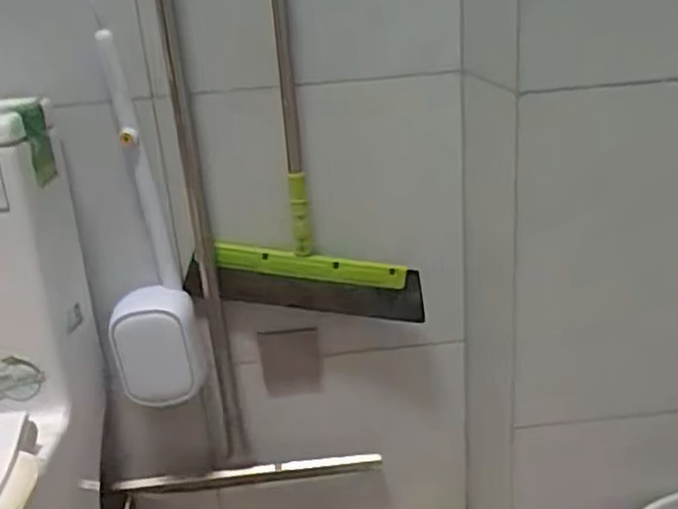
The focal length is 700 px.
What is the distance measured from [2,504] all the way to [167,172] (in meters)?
0.406

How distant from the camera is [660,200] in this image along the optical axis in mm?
859

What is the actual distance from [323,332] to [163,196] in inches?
11.09

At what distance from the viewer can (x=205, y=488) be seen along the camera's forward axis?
102.7 centimetres

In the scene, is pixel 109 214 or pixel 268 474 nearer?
pixel 109 214

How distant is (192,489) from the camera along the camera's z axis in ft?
3.387

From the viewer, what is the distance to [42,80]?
0.923 m

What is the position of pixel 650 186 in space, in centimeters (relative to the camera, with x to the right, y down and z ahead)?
(37.8, -8.2, 84.8)

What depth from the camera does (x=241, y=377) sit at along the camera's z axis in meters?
0.993

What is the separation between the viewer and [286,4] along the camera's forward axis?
2.289 ft

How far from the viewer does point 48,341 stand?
0.843m

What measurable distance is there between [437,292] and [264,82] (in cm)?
37.5

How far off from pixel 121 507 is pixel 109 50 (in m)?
0.642

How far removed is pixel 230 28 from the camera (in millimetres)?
739

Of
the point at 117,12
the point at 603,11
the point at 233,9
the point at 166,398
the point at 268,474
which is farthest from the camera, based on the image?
the point at 268,474

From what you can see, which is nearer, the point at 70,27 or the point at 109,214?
the point at 70,27

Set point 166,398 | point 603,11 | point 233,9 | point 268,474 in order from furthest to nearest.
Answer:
point 268,474 > point 166,398 > point 233,9 > point 603,11

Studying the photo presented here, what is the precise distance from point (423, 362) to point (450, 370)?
4.3cm

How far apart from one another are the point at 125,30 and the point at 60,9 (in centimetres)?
8.8

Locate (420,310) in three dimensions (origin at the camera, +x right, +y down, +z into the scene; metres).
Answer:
(0.112, 0.076, 0.961)

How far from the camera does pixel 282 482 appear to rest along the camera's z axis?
3.519ft

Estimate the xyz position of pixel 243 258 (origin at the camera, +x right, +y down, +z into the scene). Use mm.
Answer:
(-127, 5, 931)

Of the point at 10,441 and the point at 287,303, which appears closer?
the point at 10,441
